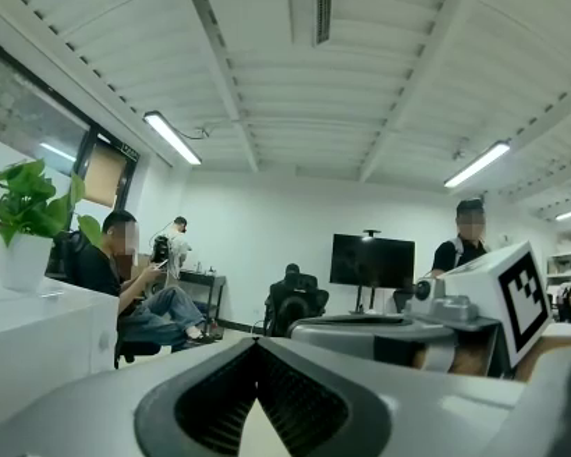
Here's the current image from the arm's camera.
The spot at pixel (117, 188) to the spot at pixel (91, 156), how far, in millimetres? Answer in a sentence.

The distance separating the spot at pixel (117, 188) and the spot at pixel (91, 156) is roughly 678 millimetres.

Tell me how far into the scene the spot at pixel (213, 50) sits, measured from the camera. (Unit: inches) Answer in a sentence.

The estimated depth of the spot at pixel (213, 50) from the camera is 56.9 inches.

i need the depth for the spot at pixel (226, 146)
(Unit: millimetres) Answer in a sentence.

In camera coordinates, the spot at pixel (226, 146) has a depth of 3276 millimetres.

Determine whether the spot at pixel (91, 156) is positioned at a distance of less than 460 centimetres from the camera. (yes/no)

Yes.

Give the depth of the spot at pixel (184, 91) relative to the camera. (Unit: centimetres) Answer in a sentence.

In camera coordinates, the spot at pixel (184, 91) has a depth of 208.9 centimetres.

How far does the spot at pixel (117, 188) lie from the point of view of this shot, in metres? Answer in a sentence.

Relative to the camera, the spot at pixel (117, 188) sits at a depth of 2.717 metres.

